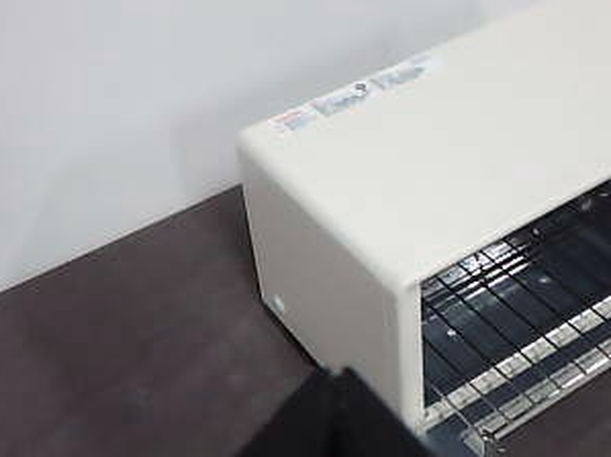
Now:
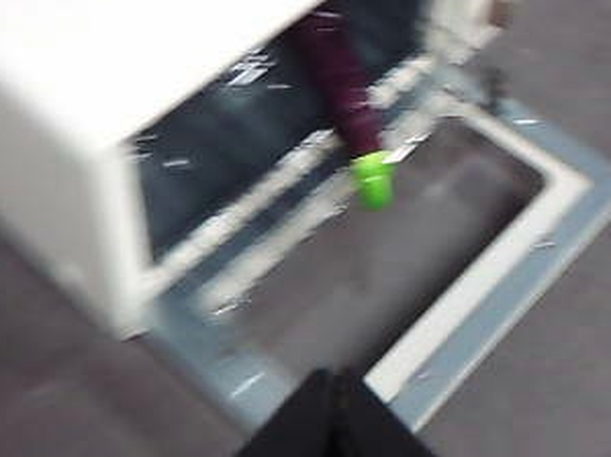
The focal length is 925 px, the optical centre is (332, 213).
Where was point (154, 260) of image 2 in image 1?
[433, 400]
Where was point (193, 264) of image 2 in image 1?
[464, 404]
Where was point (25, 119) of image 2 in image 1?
[356, 265]
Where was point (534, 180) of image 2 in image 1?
out of view
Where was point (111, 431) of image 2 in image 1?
out of view
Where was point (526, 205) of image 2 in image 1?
out of view
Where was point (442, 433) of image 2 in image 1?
out of view
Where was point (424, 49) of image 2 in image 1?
out of view
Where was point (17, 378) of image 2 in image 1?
out of view
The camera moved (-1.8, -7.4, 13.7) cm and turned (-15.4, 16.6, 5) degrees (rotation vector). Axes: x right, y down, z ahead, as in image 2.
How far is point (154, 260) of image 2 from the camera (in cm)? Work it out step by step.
Match in image 1: (433, 400)
Lens distortion: small
Without the rotation = (433, 400) rotated by (15.4, -16.6, -5) degrees = (167, 150)
Disparity in y = 150 - 260 = -110 px
Pixels from centre = 150 - 213 = -63 px
Depth = (focal length · move down - pixels from centre · move ahead) / disparity = (925 · (-7.4) - (-63) · 13.7) / (-110) = (-6845 - (-863.1)) / (-110) = -5981.9 / (-110) = 54.4 cm
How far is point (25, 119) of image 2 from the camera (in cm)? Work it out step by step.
Match in image 1: (356, 265)
Lens distortion: small
Without the rotation = (356, 265) rotated by (15.4, -16.6, -5) degrees = (72, 19)
Disparity in y = 19 - 119 = -100 px
Pixels from centre = 19 - 213 = -194 px
Depth = (focal length · move down - pixels from centre · move ahead) / disparity = (925 · (-7.4) - (-194) · 13.7) / (-100) = (-6845 - (-2657.8)) / (-100) = -4187.2 / (-100) = 41.9 cm
